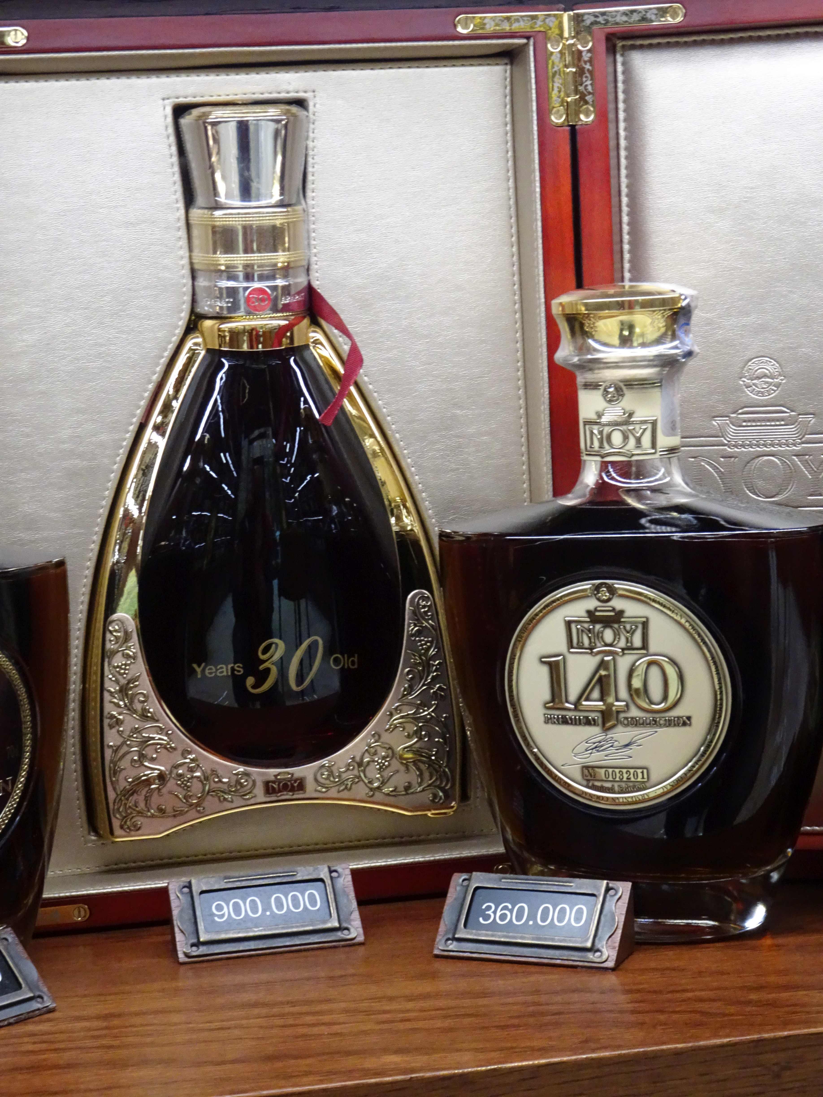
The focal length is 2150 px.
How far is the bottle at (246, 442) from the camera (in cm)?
90.5
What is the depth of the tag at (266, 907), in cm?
85.8
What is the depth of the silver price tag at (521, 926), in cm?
83.2
